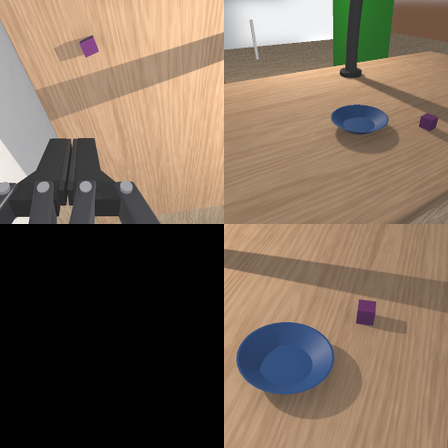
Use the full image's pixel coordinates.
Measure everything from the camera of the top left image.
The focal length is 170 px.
From the fingertips, how far forward (along the gripper axis) is the block located at column 89, row 46 in cm? Round it. Write numbers in words. Twenty-eight centimetres
Exercise: find the lateral displacement from the fingertips to the block located at column 89, row 46. (Unit: cm) Round it. Write numbers in words. One centimetre right
